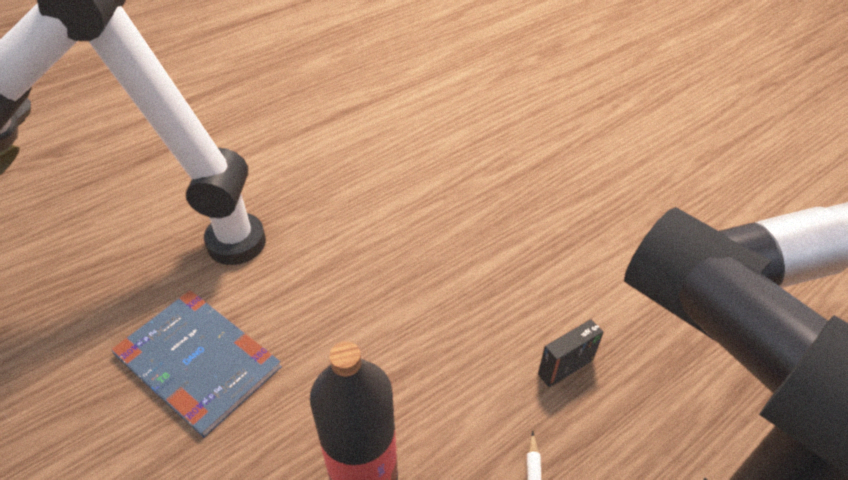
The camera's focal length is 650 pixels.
<question>Judging from the image, how far is the book at <197, 362> from the bottle at <355, 417>?
[a] 30.8 in
[b] 16.2 in</question>
<answer>b</answer>
<question>I need the actual distance from the spot at <13, 105> to the box at <569, 352>, not the on-screen one.
[a] 31.9 in
[b] 11.3 in
[c] 53.6 in
[d] 19.0 in</question>
<answer>a</answer>
<question>Is the distance from the camera to the book at <197, 362> greater than the distance to the bottle at <355, 417>?
[a] No
[b] Yes</question>
<answer>b</answer>
<question>How far is the spot at <259, 226> from where the picture was taken?
[a] 44.4 in
[b] 86.8 in</question>
<answer>a</answer>
<question>Is distance camera to the box at <569, 352> smaller than 50 in?
[a] No
[b] Yes</question>
<answer>b</answer>
<question>Estimate the distance between the camera and the spot at <13, 105>.
[a] 60.4 in
[b] 33.2 in
[c] 18.2 in
[d] 109.8 in</question>
<answer>b</answer>
<question>how far apart the spot at <680, 326> and the spot at <572, 351>
[a] 38.0 in
[b] 18.7 in
[c] 9.2 in</question>
<answer>c</answer>
